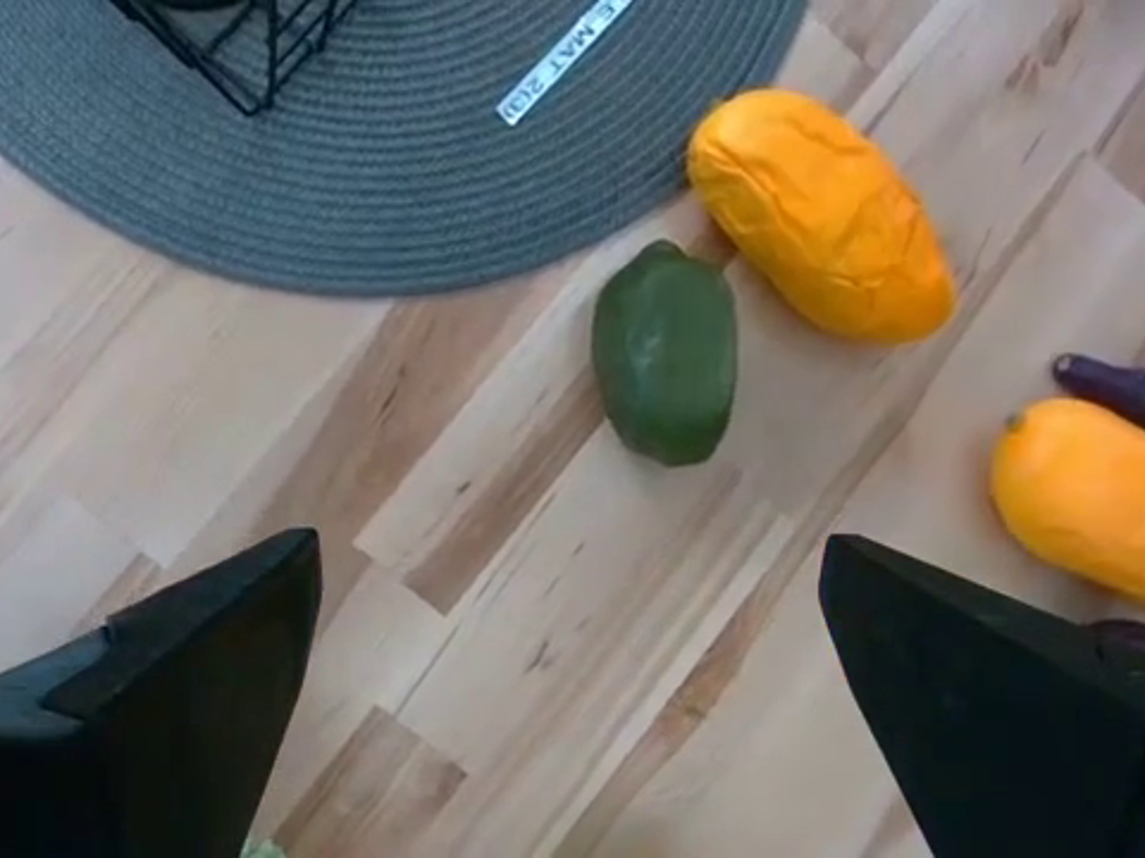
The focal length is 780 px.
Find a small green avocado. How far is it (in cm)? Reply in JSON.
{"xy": [666, 353], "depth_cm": 25.4}
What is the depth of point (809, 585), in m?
0.307
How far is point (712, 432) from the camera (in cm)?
25.9
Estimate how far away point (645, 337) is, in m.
0.257
